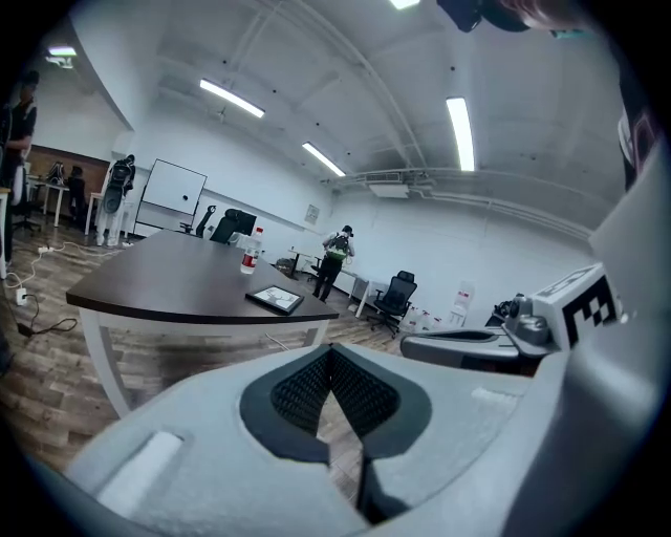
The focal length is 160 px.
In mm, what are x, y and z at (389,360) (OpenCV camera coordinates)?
(34, 55, 81)

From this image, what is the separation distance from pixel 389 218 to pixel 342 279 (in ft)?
6.822

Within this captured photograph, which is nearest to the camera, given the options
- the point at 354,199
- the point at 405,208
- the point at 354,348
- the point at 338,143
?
the point at 354,348

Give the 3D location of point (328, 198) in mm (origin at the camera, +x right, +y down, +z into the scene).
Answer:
(-91, -2323, 5274)

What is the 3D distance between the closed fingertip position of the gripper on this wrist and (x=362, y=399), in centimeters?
4.5

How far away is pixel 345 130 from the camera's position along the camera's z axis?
105.76 inches

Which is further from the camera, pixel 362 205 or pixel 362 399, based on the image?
pixel 362 205

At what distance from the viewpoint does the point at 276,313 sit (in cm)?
44.7

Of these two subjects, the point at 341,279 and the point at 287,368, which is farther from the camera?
the point at 341,279

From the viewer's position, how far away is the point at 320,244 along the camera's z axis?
5478mm

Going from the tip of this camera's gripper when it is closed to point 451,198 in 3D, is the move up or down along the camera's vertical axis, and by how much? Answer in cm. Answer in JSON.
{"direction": "up", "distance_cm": 137.6}

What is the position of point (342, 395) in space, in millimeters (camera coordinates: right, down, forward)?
(7, 89, 89)

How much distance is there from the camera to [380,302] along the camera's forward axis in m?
2.741

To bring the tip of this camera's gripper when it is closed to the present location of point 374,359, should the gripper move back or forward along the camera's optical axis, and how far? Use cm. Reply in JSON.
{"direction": "back", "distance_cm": 2.6}

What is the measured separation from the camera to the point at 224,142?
105.42 inches

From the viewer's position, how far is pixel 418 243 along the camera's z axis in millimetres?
3267

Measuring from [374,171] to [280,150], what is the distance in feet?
8.228

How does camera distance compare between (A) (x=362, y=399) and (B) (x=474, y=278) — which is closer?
(A) (x=362, y=399)

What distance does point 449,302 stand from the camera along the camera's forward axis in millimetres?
2591

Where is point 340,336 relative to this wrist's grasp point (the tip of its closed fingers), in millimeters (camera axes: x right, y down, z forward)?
(109, 881, 1860)

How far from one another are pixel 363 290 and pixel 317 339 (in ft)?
11.094

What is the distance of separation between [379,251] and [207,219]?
392.1cm

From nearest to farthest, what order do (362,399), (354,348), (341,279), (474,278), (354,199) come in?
(362,399)
(354,348)
(474,278)
(341,279)
(354,199)

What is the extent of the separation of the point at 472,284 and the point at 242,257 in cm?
350.8

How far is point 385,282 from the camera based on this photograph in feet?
11.315

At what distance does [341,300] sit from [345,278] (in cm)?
83.3

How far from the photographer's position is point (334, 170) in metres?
3.380
